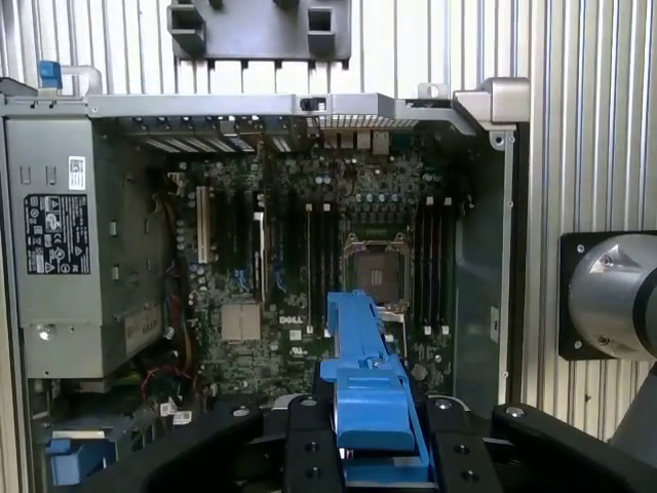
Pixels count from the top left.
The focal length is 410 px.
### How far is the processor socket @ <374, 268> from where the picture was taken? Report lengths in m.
Roughly 0.473 metres.

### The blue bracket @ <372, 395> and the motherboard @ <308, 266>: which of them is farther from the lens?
I think the motherboard.

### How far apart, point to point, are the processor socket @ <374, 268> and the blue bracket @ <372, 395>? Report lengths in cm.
Approximately 36.2 centimetres.

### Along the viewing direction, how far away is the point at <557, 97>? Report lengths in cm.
About 47.8 centimetres from the camera.

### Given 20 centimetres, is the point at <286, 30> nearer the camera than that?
nope

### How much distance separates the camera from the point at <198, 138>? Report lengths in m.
It's about 0.372 metres away.

